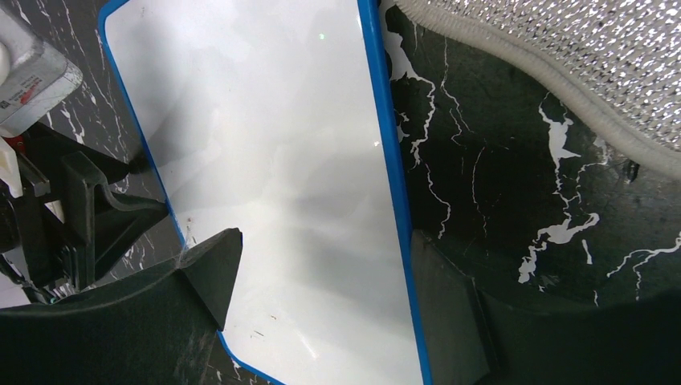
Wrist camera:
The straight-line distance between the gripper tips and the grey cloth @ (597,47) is 0.114 metres.
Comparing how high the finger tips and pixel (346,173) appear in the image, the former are lower.
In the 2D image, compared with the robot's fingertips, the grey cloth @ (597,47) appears higher.
